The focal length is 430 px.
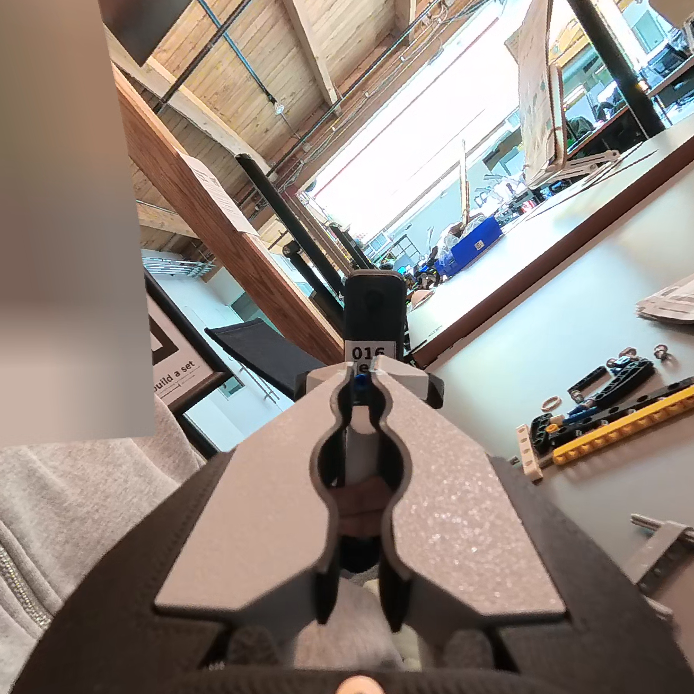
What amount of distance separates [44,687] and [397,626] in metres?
0.200

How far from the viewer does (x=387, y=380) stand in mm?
122

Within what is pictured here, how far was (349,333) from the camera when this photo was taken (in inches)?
12.54

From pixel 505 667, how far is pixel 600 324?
406 millimetres

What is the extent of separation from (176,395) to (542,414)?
0.582 metres

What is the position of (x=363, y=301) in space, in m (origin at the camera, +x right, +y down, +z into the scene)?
(0.012, -0.028, 0.313)

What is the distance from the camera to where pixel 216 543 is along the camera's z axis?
0.230ft

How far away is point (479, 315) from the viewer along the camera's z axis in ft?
2.576

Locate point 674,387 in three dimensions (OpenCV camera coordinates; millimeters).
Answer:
(180, 24, 227)

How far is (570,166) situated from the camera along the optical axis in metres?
1.231

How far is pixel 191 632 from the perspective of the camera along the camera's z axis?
56 millimetres

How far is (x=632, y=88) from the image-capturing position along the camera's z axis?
1.444 metres

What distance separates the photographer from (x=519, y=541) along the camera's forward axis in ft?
0.225

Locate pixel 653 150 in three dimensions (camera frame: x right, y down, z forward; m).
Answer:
(0.614, -0.378, 0.901)

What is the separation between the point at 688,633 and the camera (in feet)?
0.395

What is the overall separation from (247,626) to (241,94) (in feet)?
18.408
